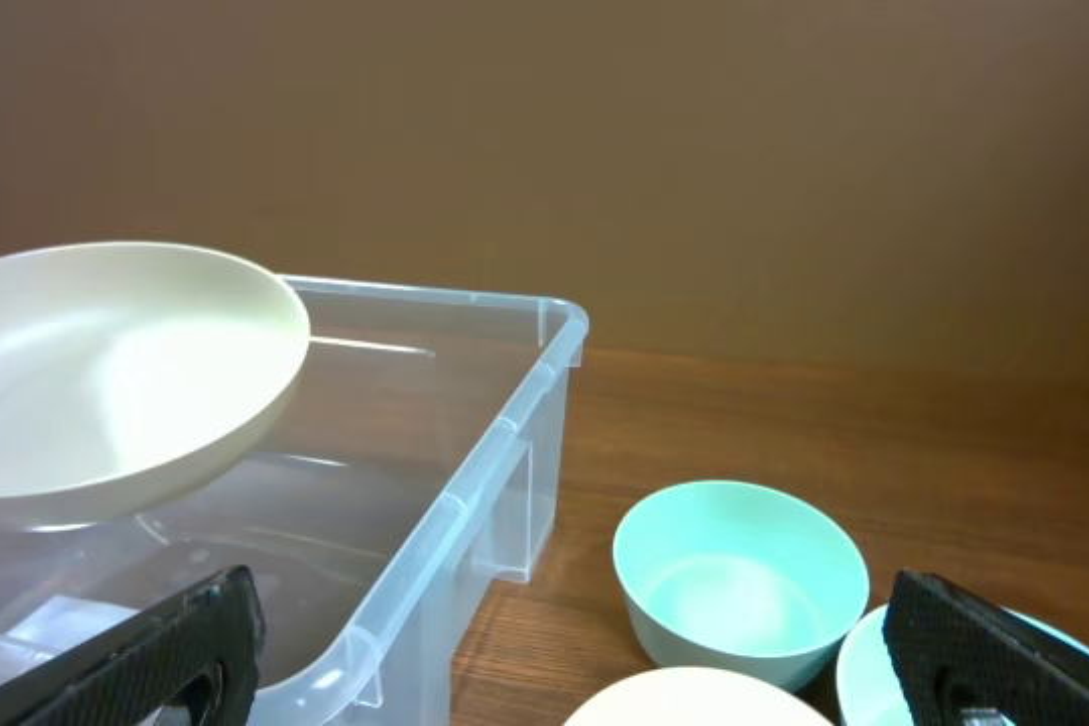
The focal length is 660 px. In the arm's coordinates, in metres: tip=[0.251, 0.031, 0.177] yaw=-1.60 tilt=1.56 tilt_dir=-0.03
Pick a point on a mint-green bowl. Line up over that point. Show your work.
Mint-green bowl: pixel (739, 563)
Going straight down, the gripper lands: below the image
Error right in the image: about 0.083 m
Error up in the image: about 0.212 m
Image right, in the arm's axes = (cos(yaw), sin(yaw)) = (cos(-1.60), sin(-1.60)) = (-0.029, -1.000)
Image up, in the arm's axes = (-sin(yaw), cos(yaw)) = (1.000, -0.029)
Move = error right * image right + error up * image up = 0.083 * (-0.029, -1.000) + 0.212 * (1.000, -0.029) = (0.210, -0.089) m
Goal = tip + move = (0.251, 0.031) + (0.210, -0.089) = (0.461, -0.058) m
Distance to move = sqrt(0.210^2 + (-0.089)^2) = 0.228 m
Lined up before moving (within 0.02 m)? 0.228 >= 0.02, so no
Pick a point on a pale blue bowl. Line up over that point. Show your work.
Pale blue bowl: pixel (864, 678)
Going straight down, the gripper lands: below the image
Error right in the image: about 0.116 m
Error up in the image: about 0.119 m
Image right, in the arm's axes = (cos(yaw), sin(yaw)) = (cos(-1.60), sin(-1.60)) = (-0.029, -1.000)
Image up, in the arm's axes = (-sin(yaw), cos(yaw)) = (1.000, -0.029)
Move = error right * image right + error up * image up = 0.116 * (-0.029, -1.000) + 0.119 * (1.000, -0.029) = (0.116, -0.119) m
Goal = tip + move = (0.251, 0.031) + (0.116, -0.119) = (0.367, -0.088) m
Distance to move = sqrt(0.116^2 + (-0.119)^2) = 0.166 m
Lined up before moving (within 0.02 m)? 0.166 >= 0.02, so no
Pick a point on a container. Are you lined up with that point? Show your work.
Container: pixel (384, 511)
Going straight down, the gripper lands: below the image
Error right in the image: about -0.130 m
Error up in the image: about 0.257 m
Image right, in the arm's axes = (cos(yaw), sin(yaw)) = (cos(-1.60), sin(-1.60)) = (-0.029, -1.000)
Image up, in the arm's axes = (-sin(yaw), cos(yaw)) = (1.000, -0.029)
Move = error right * image right + error up * image up = -0.130 * (-0.029, -1.000) + 0.257 * (1.000, -0.029) = (0.261, 0.123) m
Goal = tip + move = (0.251, 0.031) + (0.261, 0.123) = (0.512, 0.154) m
Distance to move = sqrt(0.261^2 + 0.123^2) = 0.289 m
Lined up (within 0.02 m)? 0.289 >= 0.02, so no
